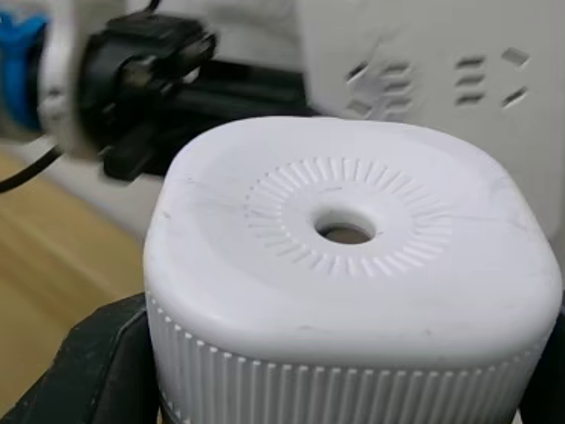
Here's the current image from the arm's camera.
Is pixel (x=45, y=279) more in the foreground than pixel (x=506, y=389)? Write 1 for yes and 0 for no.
0
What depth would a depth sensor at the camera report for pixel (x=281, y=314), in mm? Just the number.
67
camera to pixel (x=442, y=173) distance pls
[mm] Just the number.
100
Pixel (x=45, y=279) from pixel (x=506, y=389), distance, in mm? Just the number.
496
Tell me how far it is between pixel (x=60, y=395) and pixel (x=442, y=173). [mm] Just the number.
68
